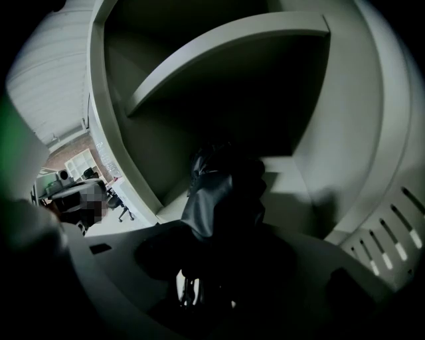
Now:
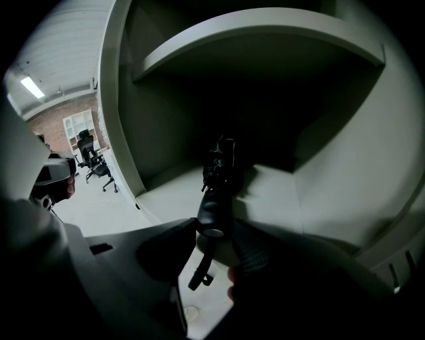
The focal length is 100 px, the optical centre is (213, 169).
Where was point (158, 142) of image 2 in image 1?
[163, 162]
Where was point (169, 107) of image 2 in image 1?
[164, 129]
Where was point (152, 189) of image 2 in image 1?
[168, 204]
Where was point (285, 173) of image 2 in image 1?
[285, 157]
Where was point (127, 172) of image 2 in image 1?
[143, 194]
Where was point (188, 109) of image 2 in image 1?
[181, 126]
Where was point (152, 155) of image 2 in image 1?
[161, 174]
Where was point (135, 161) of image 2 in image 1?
[148, 183]
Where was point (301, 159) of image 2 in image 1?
[295, 140]
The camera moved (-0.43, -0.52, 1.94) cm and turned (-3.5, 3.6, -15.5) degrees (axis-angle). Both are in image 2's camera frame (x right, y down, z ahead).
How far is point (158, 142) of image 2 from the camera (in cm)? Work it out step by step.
Same point in image 1: (163, 162)
Lens distortion: too large to triangulate
Depth by eye ~ 19.4 cm
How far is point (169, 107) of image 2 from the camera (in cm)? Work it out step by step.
Same point in image 1: (164, 129)
Lens distortion: too large to triangulate
Depth by eye ~ 18.8 cm
